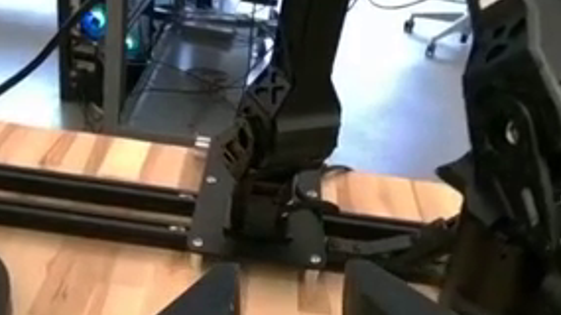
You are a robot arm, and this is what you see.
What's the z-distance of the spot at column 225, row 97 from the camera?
97.2 inches.
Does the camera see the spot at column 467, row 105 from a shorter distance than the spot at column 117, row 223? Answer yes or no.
Yes.
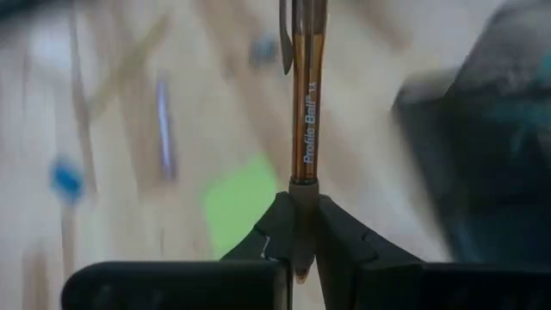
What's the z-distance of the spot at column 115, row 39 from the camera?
16.2 inches.
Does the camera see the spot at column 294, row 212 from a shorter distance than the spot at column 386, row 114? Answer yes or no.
Yes.
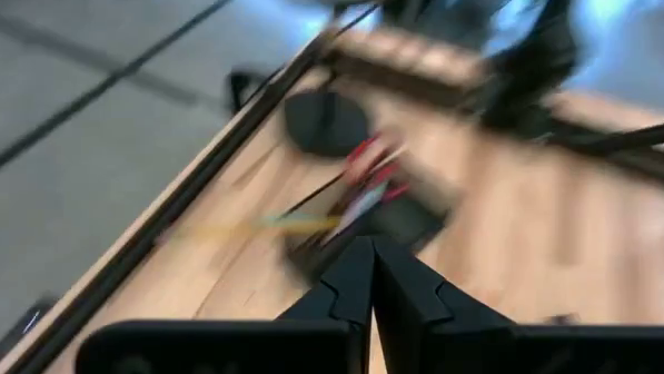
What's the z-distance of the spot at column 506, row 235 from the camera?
19.1 inches.
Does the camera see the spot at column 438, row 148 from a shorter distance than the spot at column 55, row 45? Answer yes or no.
Yes.
